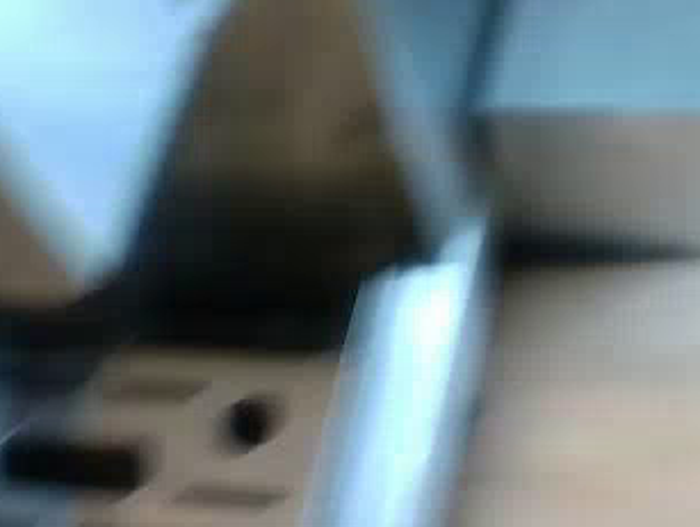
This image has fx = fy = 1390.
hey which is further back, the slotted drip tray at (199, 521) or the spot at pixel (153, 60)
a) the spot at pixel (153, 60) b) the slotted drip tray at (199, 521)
b)

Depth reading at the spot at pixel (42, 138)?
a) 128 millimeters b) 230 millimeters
b)

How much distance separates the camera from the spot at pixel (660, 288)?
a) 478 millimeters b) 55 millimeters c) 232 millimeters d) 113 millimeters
a)

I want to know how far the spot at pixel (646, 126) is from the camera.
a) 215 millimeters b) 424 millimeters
b)

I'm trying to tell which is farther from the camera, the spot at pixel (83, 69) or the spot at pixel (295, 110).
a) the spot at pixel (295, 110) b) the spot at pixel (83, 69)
a)

